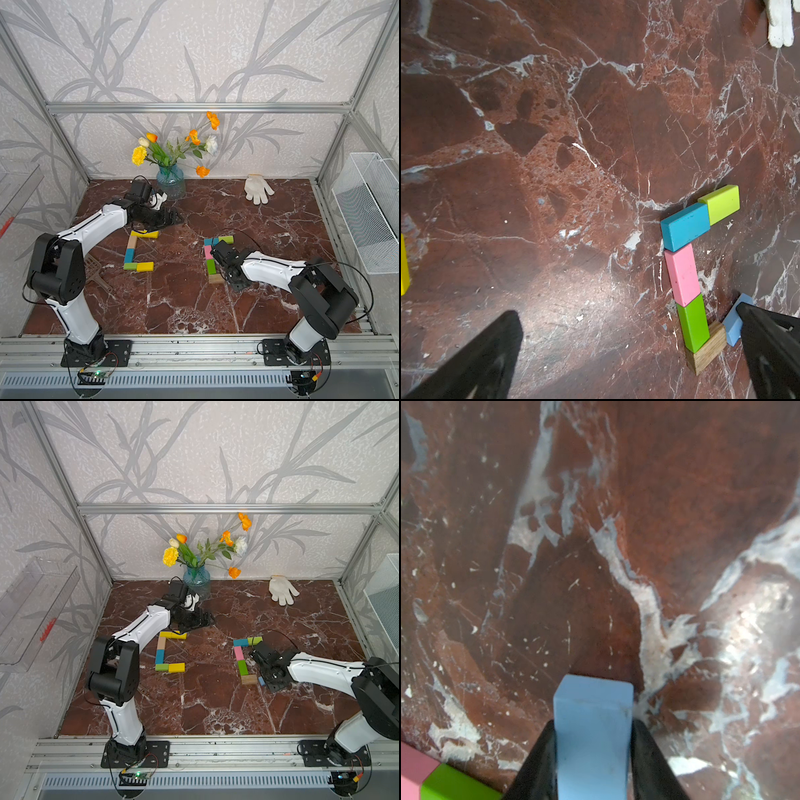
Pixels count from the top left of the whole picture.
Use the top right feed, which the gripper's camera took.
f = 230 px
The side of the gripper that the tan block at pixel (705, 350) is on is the right.
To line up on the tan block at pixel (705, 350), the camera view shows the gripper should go down.
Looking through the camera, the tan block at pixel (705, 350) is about 0.28 m away.
